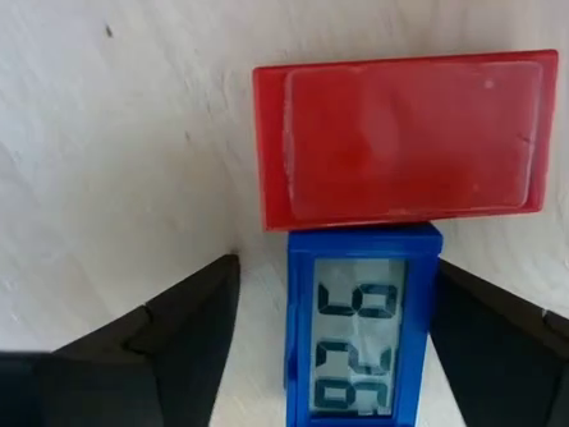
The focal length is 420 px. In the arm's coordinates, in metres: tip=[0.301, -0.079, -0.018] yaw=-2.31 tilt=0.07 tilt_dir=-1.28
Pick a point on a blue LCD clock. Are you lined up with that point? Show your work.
Blue LCD clock: at (361, 331)
Where the gripper would land: (328, 273)
Gap right in the picture ≈ 0.005 m
Gap up in the picture ≈ -0.006 m
Picture right, in the arm's axes = (cos(yaw), sin(yaw)) = (cos(-2.31), sin(-2.31)) = (-0.674, -0.739)
Picture up, in the arm's axes = (-sin(yaw), cos(yaw)) = (0.739, -0.674)
Move = gap right * picture right + gap up * picture up = 0.005 * (-0.674, -0.739) + (-0.006) * (0.739, -0.674) = (-0.008, 0.000) m
Target = tip + move = (0.301, -0.079) + (-0.008, 0.000) = (0.293, -0.079) m
Length of the move = sqrt((-0.008)^2 + 0.000^2) = 0.008 m
Lined up (within 0.02 m)? 0.008 < 0.02, so yes
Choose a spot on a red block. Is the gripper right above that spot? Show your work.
Red block: at (404, 139)
Where the gripper would land: (328, 273)
Gap right in the picture ≈ 0.011 m
Gap up in the picture ≈ 0.038 m
Picture right, in the arm's axes = (cos(yaw), sin(yaw)) = (cos(-2.31), sin(-2.31)) = (-0.674, -0.739)
Picture up, in the arm's axes = (-sin(yaw), cos(yaw)) = (0.739, -0.674)
Move = gap right * picture right + gap up * picture up = 0.011 * (-0.674, -0.739) + 0.038 * (0.739, -0.674) = (0.021, -0.034) m
Target = tip + move = (0.301, -0.079) + (0.021, -0.034) = (0.322, -0.113) m
Length of the move = sqrt(0.021^2 + (-0.034)^2) = 0.040 m
Lined up (within 0.02 m)? 0.040 >= 0.02, so no
